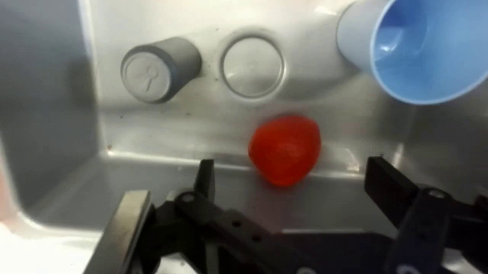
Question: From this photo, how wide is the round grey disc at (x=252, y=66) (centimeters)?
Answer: 4.0 cm

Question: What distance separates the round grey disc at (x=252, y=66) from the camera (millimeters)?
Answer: 182 mm, roughly.

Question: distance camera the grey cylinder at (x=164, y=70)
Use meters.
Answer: I'd say 0.131 m.

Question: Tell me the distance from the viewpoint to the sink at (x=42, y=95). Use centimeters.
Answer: It's 15.2 cm away.

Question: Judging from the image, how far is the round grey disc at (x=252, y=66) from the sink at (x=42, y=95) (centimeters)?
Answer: Approximately 12.1 cm.

